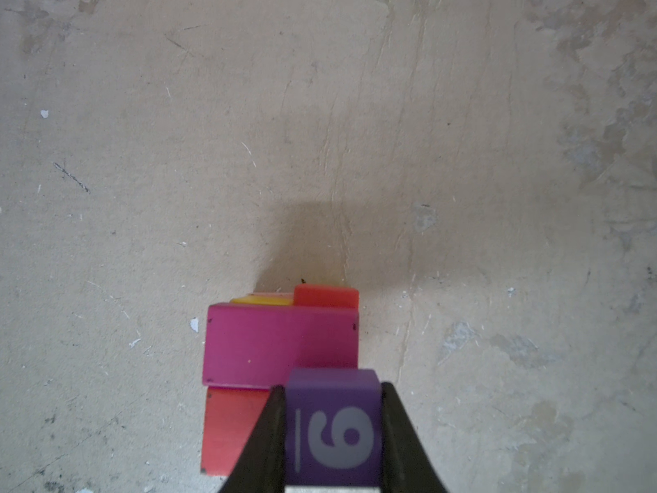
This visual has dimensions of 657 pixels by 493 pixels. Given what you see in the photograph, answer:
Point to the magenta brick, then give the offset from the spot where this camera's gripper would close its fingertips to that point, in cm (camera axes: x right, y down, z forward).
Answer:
[279, 346], offset (-1.8, -1.4, 1.3)

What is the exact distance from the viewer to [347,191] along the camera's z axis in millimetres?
175

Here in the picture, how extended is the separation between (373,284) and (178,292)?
119 millimetres

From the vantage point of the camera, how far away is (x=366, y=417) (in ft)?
0.254

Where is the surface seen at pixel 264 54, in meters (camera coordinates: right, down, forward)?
(-0.043, -0.120, 0.184)

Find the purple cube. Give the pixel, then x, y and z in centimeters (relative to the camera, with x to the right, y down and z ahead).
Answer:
(334, 436), at (0.2, 4.6, 7.3)

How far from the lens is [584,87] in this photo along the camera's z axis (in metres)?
0.182

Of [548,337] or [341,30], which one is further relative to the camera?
[341,30]

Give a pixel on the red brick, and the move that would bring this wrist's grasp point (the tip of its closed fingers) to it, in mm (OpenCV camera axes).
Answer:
[231, 426], offset (-35, 14, 11)

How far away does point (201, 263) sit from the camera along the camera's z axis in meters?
0.171

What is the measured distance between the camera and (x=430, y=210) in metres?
0.174

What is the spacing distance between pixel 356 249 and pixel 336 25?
0.470 feet

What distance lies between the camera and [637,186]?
6.89 inches

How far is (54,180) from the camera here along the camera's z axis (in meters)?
0.176

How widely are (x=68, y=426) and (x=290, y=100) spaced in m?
0.228

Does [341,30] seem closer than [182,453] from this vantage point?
No

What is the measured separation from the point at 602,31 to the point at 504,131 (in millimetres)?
96

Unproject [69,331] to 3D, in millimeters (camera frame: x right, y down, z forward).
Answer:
(-157, 48, 167)

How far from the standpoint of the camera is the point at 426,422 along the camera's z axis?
0.530 ft
